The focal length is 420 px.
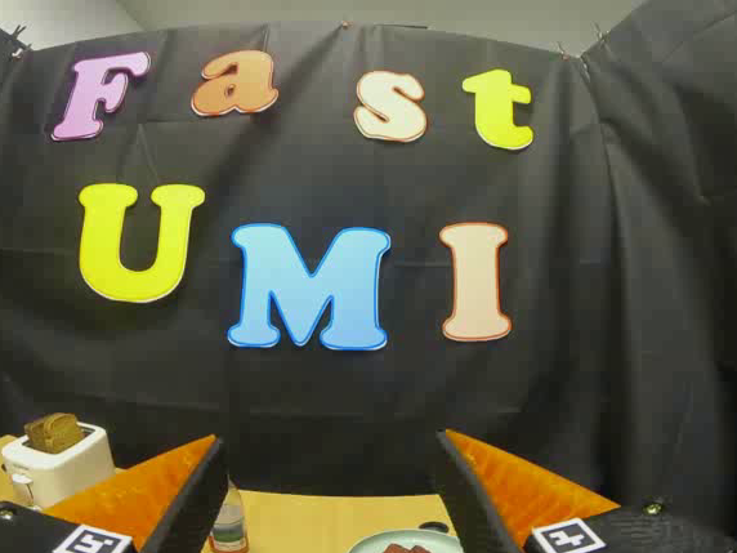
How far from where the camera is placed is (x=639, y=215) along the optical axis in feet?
2.93

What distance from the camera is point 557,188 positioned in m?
1.00

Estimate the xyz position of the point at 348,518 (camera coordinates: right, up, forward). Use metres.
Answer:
(-0.023, -0.508, 0.645)

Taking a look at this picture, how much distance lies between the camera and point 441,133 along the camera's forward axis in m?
1.02

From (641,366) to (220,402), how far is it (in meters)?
0.94

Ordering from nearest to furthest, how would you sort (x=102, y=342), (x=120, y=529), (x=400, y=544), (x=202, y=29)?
1. (x=120, y=529)
2. (x=400, y=544)
3. (x=102, y=342)
4. (x=202, y=29)

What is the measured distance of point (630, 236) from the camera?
90.4 cm

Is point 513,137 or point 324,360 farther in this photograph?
point 513,137

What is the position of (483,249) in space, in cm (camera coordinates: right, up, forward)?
(27.3, 7.0, 94.9)

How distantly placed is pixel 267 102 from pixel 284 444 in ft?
3.10

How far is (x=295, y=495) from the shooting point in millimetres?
725

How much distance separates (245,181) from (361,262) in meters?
0.35

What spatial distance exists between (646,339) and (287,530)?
0.86 meters

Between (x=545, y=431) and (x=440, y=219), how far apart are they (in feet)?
2.04

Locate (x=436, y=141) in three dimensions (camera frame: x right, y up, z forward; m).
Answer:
(0.182, 0.394, 1.015)

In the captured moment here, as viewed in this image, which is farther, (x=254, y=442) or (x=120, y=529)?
(x=254, y=442)

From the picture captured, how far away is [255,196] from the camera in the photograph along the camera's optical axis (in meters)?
0.92

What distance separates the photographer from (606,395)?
2.773 ft

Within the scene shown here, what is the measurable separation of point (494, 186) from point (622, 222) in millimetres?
368

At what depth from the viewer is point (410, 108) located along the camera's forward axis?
103.6cm

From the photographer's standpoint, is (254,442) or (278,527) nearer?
(278,527)

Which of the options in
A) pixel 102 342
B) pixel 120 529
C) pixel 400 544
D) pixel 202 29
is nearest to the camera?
pixel 120 529

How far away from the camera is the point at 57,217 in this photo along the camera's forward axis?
79.9 cm
